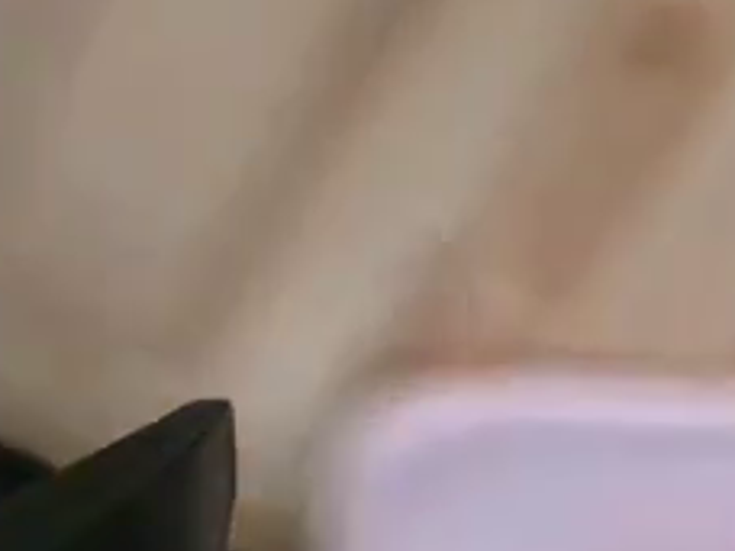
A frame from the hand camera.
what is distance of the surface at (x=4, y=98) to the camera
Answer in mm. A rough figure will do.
I'd estimate 258 mm.
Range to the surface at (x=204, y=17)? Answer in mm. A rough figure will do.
Maybe 247 mm.
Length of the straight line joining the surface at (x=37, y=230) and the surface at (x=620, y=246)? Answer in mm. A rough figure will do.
The distance is about 147 mm.
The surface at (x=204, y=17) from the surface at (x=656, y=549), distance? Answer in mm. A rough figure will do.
Somewhere around 177 mm.
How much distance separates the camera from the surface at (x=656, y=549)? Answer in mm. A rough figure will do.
Close to 272 mm.
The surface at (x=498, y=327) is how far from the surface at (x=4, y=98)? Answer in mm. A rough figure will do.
Approximately 133 mm.
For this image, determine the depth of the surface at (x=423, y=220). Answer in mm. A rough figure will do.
It's 262 mm away.
